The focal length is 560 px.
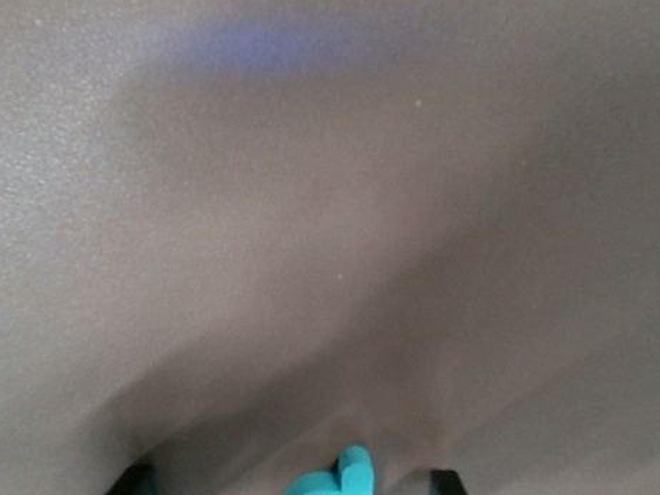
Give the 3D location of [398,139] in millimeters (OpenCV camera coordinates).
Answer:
(15, -24, 128)

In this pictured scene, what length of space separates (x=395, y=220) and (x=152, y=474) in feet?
0.30

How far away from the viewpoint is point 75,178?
125 millimetres

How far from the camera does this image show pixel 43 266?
0.13 m

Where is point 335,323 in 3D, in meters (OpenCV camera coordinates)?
(0.001, 0.019, 0.137)

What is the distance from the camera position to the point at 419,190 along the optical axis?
0.430ft

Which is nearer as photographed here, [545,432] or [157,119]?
[157,119]

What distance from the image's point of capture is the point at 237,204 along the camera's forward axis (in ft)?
0.42

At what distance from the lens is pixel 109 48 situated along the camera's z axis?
12.0 centimetres

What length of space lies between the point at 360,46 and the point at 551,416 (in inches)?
4.22

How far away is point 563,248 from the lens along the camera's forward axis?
137mm

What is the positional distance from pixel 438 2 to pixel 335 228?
0.05m

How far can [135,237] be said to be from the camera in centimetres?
12.9

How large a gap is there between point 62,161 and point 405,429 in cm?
10.7

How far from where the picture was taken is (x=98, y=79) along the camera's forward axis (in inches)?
4.77

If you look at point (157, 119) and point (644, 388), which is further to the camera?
point (644, 388)

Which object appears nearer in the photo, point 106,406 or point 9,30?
point 9,30

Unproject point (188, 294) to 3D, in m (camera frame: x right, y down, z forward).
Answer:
(-0.034, 0.012, 0.133)

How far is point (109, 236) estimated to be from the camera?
12.9 cm

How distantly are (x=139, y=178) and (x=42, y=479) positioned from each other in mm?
85

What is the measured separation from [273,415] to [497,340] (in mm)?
61
